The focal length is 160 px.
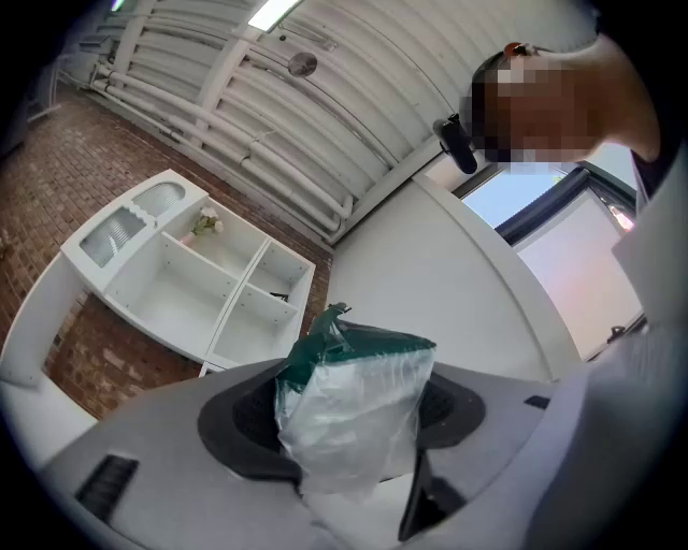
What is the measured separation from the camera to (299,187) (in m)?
1.397

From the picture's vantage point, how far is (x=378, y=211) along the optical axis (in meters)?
1.502

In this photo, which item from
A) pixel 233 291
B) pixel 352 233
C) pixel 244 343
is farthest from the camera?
pixel 352 233

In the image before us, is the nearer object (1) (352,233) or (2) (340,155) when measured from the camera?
(2) (340,155)

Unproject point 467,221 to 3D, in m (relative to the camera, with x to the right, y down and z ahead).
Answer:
(0.557, -0.243, 0.623)

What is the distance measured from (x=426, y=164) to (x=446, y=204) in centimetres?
72.9

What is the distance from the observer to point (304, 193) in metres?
1.468

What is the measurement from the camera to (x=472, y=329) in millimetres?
431

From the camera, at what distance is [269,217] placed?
1349 millimetres

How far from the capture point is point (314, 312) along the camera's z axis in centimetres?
119.5

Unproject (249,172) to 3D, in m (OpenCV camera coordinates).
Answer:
(-0.784, -0.843, 1.091)

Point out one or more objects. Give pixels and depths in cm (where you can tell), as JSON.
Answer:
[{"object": "white shelf", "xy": [204, 285], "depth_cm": 62.0}, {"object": "pack", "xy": [356, 431]}]

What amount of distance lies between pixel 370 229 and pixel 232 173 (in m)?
1.325

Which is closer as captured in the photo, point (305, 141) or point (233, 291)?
point (233, 291)

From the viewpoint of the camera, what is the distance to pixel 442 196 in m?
0.849

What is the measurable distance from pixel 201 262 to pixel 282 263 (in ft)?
1.477

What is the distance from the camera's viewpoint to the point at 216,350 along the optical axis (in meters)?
0.584

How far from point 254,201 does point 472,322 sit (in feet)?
5.717
